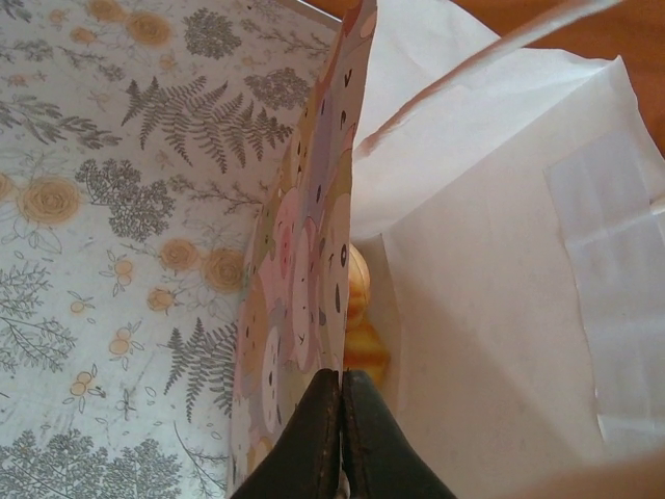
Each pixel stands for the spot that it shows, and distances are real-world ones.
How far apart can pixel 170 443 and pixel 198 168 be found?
0.226m

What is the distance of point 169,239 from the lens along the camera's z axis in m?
0.338

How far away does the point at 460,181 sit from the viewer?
296 millimetres

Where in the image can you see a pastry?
(358, 312)

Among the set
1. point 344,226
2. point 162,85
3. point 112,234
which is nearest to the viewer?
point 344,226

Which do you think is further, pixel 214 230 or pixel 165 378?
pixel 214 230

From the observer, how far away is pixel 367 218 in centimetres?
33.5

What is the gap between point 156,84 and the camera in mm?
375

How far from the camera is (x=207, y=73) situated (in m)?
0.398

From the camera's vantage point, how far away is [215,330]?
329mm

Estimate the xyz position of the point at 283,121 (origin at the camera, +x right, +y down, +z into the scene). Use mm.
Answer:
(-51, -129, 412)

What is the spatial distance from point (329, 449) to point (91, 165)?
351mm

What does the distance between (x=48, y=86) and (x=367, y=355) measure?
1.146 ft

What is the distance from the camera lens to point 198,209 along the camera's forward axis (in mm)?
354

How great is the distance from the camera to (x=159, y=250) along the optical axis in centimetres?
33.3

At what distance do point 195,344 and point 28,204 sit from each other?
0.168 m

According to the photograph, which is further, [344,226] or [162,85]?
[162,85]

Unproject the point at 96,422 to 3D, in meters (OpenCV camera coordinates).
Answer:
(-0.167, 0.123, 0.283)
